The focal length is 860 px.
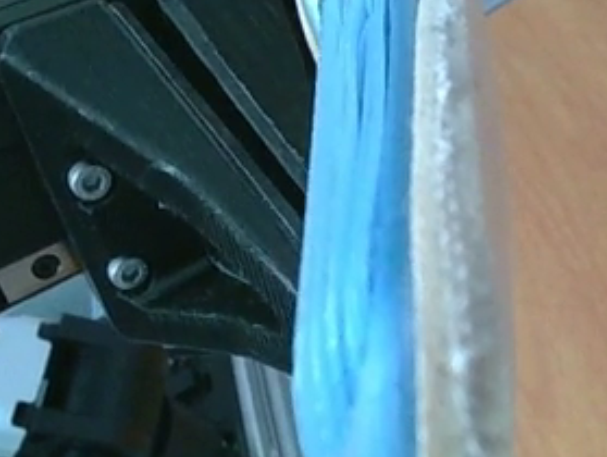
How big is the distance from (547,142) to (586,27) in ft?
0.327

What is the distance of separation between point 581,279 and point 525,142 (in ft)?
0.389

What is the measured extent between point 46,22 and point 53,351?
1.153ft

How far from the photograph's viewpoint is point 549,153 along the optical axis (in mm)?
550

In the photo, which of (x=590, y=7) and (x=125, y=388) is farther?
(x=590, y=7)

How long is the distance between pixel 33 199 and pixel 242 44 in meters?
0.058

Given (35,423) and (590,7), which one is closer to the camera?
(35,423)

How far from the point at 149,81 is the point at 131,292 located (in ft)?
0.150

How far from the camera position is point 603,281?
478mm

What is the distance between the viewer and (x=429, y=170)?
7.2 centimetres

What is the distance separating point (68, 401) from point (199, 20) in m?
0.355

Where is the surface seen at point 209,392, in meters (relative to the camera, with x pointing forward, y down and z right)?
(0.597, 0.112, -0.062)

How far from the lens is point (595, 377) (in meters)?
0.452

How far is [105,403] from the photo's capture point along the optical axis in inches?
18.36

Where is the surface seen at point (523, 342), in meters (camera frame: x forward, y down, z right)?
(0.489, 0.066, 0.128)

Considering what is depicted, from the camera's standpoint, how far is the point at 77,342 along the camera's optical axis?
474 mm

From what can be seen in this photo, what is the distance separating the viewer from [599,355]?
457 millimetres

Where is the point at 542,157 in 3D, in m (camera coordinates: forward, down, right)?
(0.550, -0.047, 0.158)

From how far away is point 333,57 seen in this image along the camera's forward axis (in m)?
0.083

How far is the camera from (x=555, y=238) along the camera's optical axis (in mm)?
512
